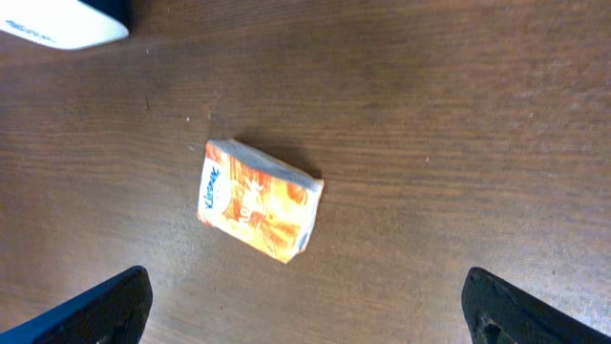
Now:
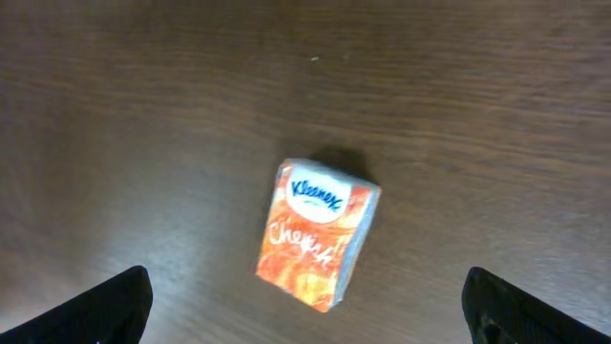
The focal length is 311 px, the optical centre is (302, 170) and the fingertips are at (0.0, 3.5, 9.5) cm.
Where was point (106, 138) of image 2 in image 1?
[50, 196]
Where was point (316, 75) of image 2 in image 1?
[191, 132]
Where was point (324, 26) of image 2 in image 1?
[189, 92]
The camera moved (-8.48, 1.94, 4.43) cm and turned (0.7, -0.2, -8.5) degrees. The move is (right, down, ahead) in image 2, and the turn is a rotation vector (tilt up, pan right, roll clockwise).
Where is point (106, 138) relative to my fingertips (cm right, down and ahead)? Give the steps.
In image 1: (50, 196)
Lens distortion: small
With the camera's turn undone = (50, 196) rotated by (-0.7, 0.2, 8.5) degrees = (50, 162)
Disparity in x = 50 - 106 = -56 px
Pixels from centre = 50 - 302 = -252 px
Depth = (focal length * move right - pixels from centre * move ahead) / disparity = (311 * (-8.48) - (-252) * 4.43) / (-56) = (-2637.28 - (-1116.36)) / (-56) = -1520.92 / (-56) = 27.2 cm
Right of the camera ≈ -17.4 cm
Down from the camera ≈ -2.9 cm
Offset = (right, down, depth) - fingertips = (-17.4, -2.9, 27.2) - (0.0, 3.5, 9.5) = (-17.4, -6.4, 17.7) cm
Between the fingers? no
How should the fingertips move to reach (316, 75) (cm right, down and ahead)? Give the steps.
In image 1: (191, 132)
Lens distortion: small
With the camera's turn undone = (191, 132) rotated by (-0.7, 0.2, 8.5) degrees = (199, 120)
Disparity in x = 199 - 316 = -117 px
Pixels from centre = 199 - 302 = -103 px
Depth = (focal length * move right - pixels from centre * move ahead) / disparity = (311 * (-8.48) - (-103) * 4.43) / (-117) = (-2637.28 - (-456.29)) / (-117) = -2180.99 / (-117) = 18.6 cm
Right of the camera = (x - centre x) * depth / focal length = (316 - 302) * 18.6 / 311 = 0.8 cm
Down from the camera = (y - centre y) * depth / focal length = (75 - 170) * 18.6 / 311 = -5.7 cm
Offset = (right, down, depth) - fingertips = (0.8, -5.7, 18.6) - (0.0, 3.5, 9.5) = (0.8, -9.2, 9.1) cm
Between the fingers? no
